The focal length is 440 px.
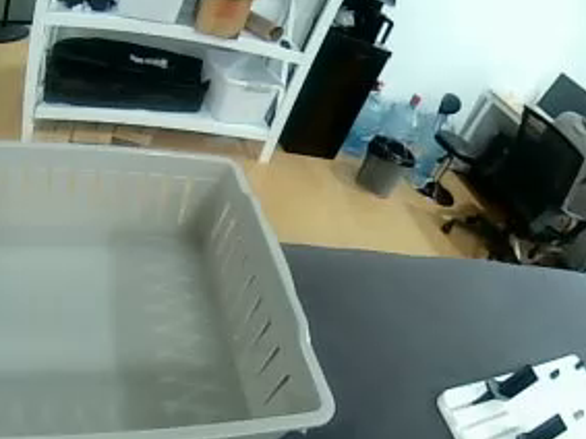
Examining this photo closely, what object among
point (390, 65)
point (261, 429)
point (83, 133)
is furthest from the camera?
point (390, 65)

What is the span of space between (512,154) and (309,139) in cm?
105.3

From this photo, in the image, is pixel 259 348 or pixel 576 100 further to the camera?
pixel 576 100

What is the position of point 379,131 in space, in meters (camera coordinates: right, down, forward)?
(0.499, -0.526, 2.494)

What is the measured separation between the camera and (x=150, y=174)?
0.344 m

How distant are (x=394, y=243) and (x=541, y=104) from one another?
1.728 meters

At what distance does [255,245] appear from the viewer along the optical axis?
1.020 feet

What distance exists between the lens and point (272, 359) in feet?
0.870

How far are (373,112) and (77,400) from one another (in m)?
2.385

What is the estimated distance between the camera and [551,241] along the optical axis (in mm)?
1879

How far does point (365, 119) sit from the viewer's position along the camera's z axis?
2.429 metres

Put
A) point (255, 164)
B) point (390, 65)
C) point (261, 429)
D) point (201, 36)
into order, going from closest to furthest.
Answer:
point (261, 429), point (201, 36), point (255, 164), point (390, 65)

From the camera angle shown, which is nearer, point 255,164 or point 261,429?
point 261,429

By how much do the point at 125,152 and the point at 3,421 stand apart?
0.713ft

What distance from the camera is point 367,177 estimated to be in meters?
2.241

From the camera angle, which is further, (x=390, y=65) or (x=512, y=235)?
(x=390, y=65)

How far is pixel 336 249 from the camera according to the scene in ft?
1.519

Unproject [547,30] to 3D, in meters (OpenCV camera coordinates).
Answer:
(1.681, -1.388, 2.420)

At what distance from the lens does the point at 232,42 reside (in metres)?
1.651

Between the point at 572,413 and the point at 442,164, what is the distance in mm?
2316

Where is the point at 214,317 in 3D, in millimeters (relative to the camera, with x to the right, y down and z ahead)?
(-63, 77, 337)

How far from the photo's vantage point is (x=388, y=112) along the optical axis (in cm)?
245.4

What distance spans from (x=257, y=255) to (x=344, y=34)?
1.932 meters
